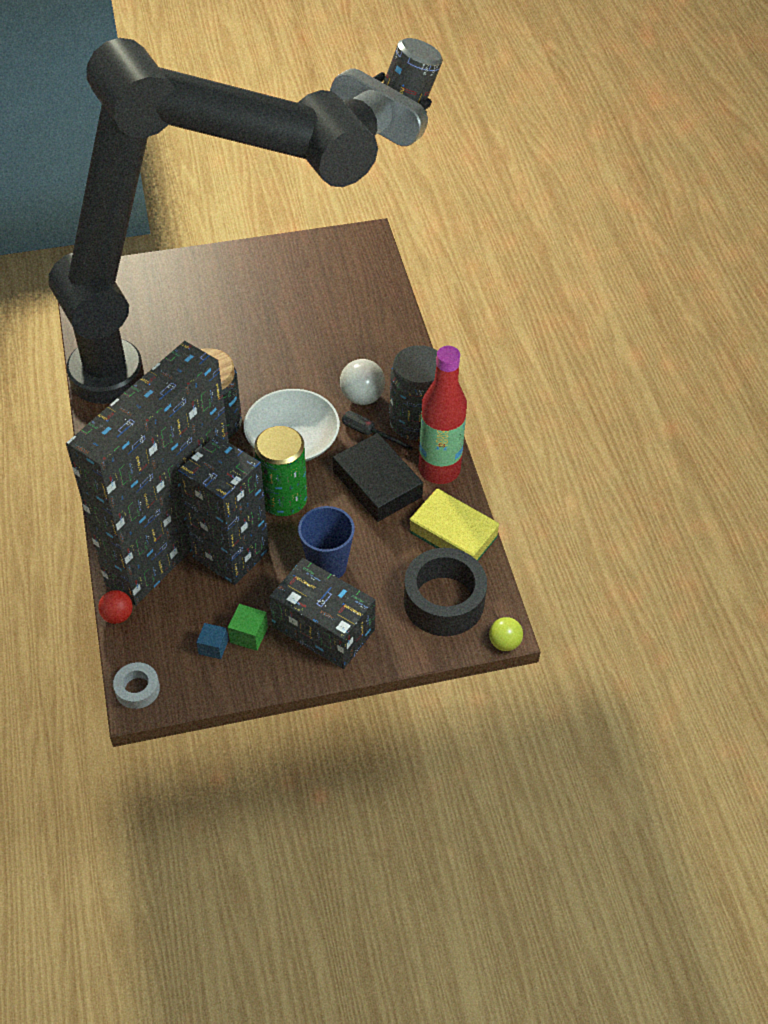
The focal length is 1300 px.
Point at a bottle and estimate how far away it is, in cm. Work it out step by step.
Pixel: (443, 421)
Edges: (422, 413), (465, 416)
Apparent span = sqrt((465 - 422)**2 + (416 - 413)**2) = 43 px
True span ~ 5.7 cm
Depth = focal length * true span / apparent span = 1300 * 5.7 / 43 = 172.3 cm
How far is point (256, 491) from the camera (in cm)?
162.9
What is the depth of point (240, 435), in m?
1.872
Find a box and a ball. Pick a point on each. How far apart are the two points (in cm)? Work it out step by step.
Box: at (377, 477), depth ~ 178.5 cm
Ball: at (362, 381), depth ~ 185.9 cm
Offset across the image ~ 14.1 cm
Depth offset = 185.9 - 178.5 = 7.4 cm
Total distance = sqrt(offset across the image**2 + depth offset**2) = sqrt(14.1**2 + 7.4**2) = 15.9 cm
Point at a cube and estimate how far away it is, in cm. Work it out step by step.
Pixel: (212, 641)
Edges: (208, 656), (216, 626)
Apparent span = sqrt((216 - 208)**2 + (656 - 626)**2) = 31 px
True span ~ 3.9 cm
Depth = focal length * true span / apparent span = 1300 * 3.9 / 31 = 163.5 cm
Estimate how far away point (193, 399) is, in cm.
155.8
